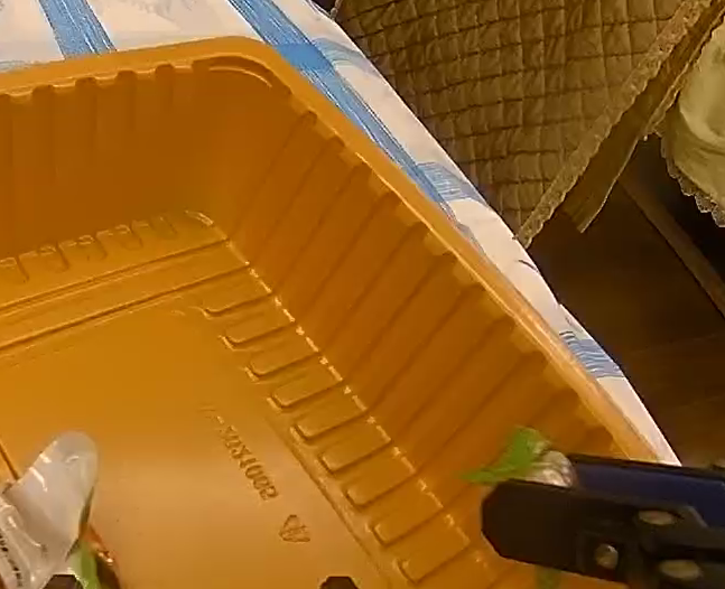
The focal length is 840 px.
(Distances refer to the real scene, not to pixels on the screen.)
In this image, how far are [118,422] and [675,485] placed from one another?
6.64 inches

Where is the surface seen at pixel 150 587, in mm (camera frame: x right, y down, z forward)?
(-59, 83, 222)

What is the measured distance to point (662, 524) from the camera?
15.8 cm

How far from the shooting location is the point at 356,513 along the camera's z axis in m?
0.267

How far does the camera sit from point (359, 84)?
17.76 inches

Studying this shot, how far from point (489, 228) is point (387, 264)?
0.128 m

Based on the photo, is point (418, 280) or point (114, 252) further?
point (114, 252)

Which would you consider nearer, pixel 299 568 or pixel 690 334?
pixel 299 568

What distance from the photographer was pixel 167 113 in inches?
11.91

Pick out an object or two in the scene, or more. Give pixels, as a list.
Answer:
- clear-and-green snack packet [46, 511]

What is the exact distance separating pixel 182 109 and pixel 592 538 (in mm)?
215

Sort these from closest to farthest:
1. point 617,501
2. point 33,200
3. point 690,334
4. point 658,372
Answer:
point 617,501 → point 33,200 → point 658,372 → point 690,334

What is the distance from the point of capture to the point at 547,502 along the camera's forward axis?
18.4cm

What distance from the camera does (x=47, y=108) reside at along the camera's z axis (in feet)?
0.869

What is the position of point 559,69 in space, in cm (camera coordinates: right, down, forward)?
(20.5, -22.9, 81.9)

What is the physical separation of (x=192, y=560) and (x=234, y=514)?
0.022 meters

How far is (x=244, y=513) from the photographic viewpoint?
251 mm

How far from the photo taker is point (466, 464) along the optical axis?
27.5 centimetres
